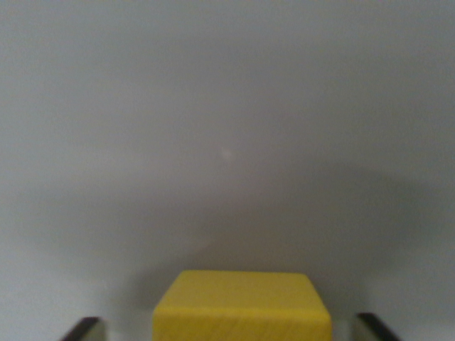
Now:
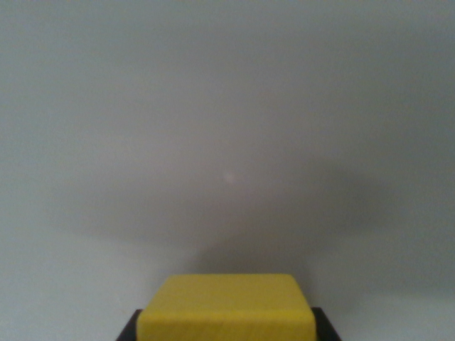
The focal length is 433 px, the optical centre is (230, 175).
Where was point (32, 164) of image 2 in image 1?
[13, 140]
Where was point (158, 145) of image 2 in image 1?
[151, 119]
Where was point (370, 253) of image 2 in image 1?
[380, 236]
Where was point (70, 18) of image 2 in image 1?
out of view
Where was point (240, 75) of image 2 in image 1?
[239, 43]
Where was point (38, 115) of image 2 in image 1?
[19, 87]
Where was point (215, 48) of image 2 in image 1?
[212, 13]
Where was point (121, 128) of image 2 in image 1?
[110, 101]
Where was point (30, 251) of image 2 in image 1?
[11, 234]
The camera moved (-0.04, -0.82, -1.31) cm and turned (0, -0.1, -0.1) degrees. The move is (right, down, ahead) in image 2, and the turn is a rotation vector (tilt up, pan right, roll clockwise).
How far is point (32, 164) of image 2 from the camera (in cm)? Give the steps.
Same point in image 1: (13, 140)
Lens distortion: small
Corrected for the turn = (13, 140) rotated by (0, 0.1, 0.1) degrees = (14, 140)
Parallax in y = 140 - 164 = -24 px
Pixels from centre = 140 - 175 = -35 px
Depth = (focal length * move down - pixels from centre * move ahead) / parallax = (433 * (-0.82) - (-35) * (-1.31)) / (-24) = (-355.06 - 45.85) / (-24) = -400.91 / (-24) = 16.7 cm
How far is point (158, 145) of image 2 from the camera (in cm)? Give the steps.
Same point in image 1: (151, 119)
Lens distortion: small
Corrected for the turn = (151, 119) rotated by (0, 0.1, 0.1) degrees = (152, 119)
Parallax in y = 119 - 145 = -26 px
Pixels from centre = 119 - 175 = -56 px
Depth = (focal length * move down - pixels from centre * move ahead) / parallax = (433 * (-0.82) - (-56) * (-1.31)) / (-26) = (-355.06 - 73.36) / (-26) = -428.42 / (-26) = 16.5 cm
